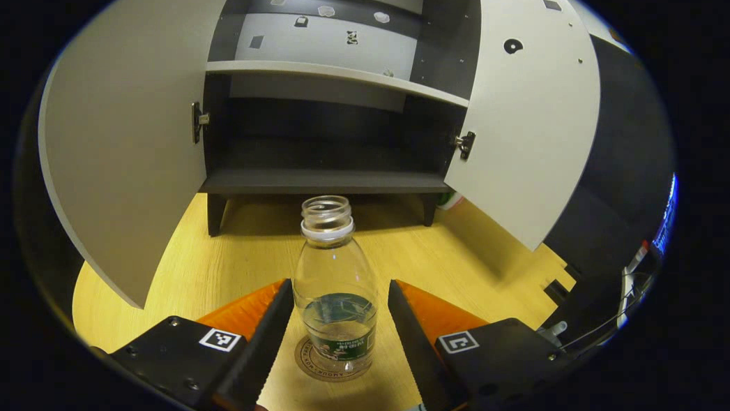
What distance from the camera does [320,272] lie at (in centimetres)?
12.5

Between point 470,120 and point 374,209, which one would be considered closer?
point 470,120

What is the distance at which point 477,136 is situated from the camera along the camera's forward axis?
33.7 cm

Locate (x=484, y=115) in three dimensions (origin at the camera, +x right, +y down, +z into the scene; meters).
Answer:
(0.210, -0.169, 0.316)

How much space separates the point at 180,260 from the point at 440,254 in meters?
0.464

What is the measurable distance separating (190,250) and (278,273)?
0.161 m

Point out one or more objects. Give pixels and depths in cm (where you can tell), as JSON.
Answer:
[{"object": "round coaster", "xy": [325, 371]}, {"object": "cabinet", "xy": [327, 180], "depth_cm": 33.0}, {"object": "bottle", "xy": [335, 287], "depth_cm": 12.5}, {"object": "wooden desk", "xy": [428, 257], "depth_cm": 40.1}]

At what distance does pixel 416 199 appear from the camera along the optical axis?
0.582 meters

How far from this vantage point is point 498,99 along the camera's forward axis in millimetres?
282

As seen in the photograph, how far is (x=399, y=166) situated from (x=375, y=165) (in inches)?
2.09

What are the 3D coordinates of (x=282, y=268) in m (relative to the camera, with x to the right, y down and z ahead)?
(-0.123, 0.110, 0.310)

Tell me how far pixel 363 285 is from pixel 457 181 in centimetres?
33.0

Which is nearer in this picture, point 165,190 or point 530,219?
point 165,190

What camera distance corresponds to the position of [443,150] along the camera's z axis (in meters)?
0.426

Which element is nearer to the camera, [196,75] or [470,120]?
[196,75]

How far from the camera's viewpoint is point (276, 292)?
0.124 m

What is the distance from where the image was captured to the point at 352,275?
0.128 m

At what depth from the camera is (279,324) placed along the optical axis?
0.346 feet
